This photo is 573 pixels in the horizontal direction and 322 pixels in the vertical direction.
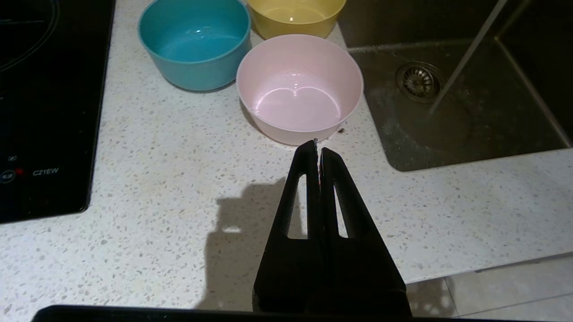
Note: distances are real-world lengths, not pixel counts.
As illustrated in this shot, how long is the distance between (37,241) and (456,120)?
429 millimetres

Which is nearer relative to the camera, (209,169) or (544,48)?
(209,169)

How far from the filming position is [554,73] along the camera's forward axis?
0.37m

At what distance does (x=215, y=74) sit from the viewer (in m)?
0.29

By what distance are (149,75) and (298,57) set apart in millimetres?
169

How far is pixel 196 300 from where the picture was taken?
0.22 metres

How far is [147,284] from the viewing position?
226 mm

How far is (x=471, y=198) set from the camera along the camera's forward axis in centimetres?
27.2

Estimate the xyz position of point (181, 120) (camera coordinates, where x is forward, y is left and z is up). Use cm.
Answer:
(30.3, 11.0, 4.7)

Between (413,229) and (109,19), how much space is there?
1.398 ft

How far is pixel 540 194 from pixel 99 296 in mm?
401

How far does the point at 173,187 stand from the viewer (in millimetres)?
267

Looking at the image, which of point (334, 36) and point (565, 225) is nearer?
point (565, 225)

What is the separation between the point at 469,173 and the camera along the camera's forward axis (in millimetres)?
284

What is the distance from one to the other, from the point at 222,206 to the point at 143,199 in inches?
2.87

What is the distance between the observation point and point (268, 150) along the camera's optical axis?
0.29m

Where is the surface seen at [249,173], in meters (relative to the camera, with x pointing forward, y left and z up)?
(0.276, 0.035, -0.008)

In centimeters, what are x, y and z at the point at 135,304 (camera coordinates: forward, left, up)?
(22.4, 11.8, -10.9)

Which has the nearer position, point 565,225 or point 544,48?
point 565,225

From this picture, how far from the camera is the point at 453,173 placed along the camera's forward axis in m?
0.28

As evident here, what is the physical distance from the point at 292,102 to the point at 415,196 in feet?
0.52
